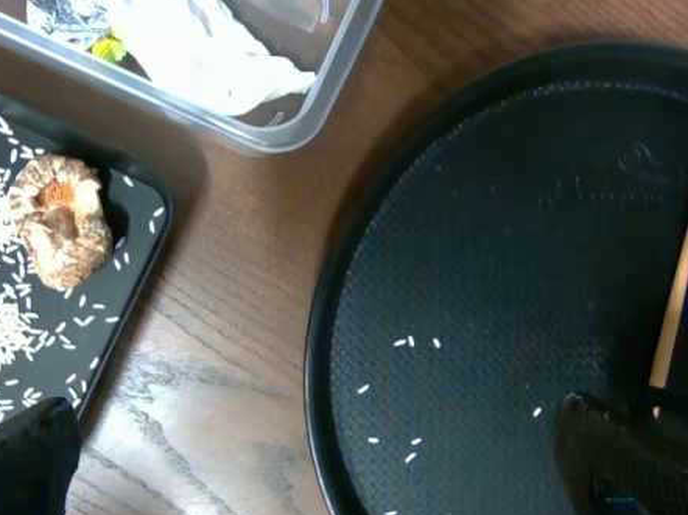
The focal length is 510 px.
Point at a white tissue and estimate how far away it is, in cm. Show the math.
Location: (206, 61)
Edges: (165, 89), (230, 10)
Size in pixels = sqrt((230 - 165)^2 + (89 - 10)^2) = 102 px
Real size: about 5.2 cm
Distance from the camera = focal length * real size / size in pixels = 510 * 5.2 / 102 = 26.0 cm
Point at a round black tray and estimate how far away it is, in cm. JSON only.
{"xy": [503, 257], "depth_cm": 28.6}
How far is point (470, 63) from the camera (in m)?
0.288
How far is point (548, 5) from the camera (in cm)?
29.4
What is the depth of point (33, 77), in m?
0.257
